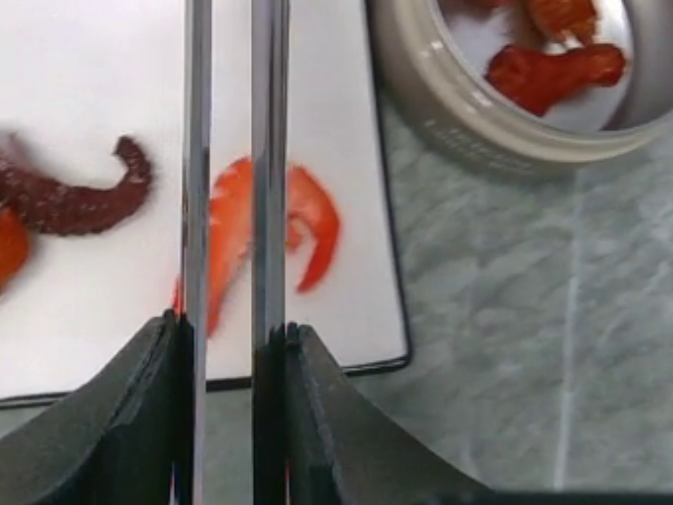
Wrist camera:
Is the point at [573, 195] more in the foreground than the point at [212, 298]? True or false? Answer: False
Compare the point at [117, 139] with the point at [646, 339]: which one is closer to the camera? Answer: The point at [117, 139]
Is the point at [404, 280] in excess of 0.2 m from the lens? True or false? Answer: True
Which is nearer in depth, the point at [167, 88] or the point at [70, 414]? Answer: The point at [70, 414]
